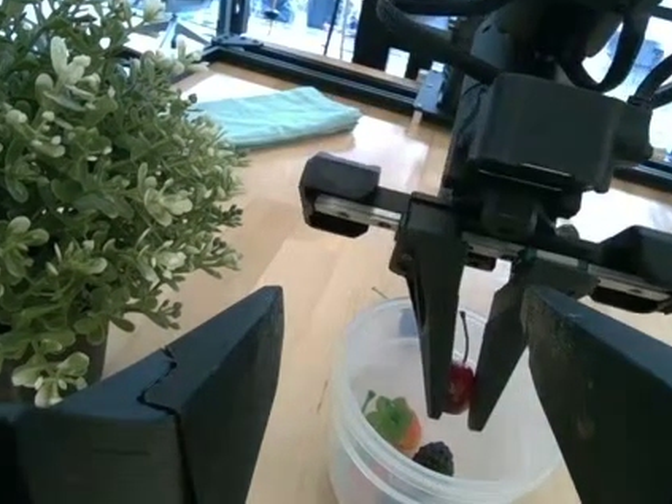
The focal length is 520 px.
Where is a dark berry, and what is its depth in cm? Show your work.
Position in the image: (432, 449)
Opposite edges: (417, 449), (454, 462)
Span in the image = √((454 − 417)² + (462 − 449)²) = 39 px
Physical span ≈ 1.8 cm
Distance from the camera = focal length × physical span ÷ span in the image = 520 × 1.8 ÷ 39 = 24.0 cm
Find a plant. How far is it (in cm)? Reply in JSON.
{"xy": [37, 183], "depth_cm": 16.4}
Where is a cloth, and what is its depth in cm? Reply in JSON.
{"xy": [280, 116], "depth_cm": 60.5}
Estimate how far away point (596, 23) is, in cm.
20.5
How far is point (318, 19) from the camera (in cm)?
284.5
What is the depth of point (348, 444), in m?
0.21
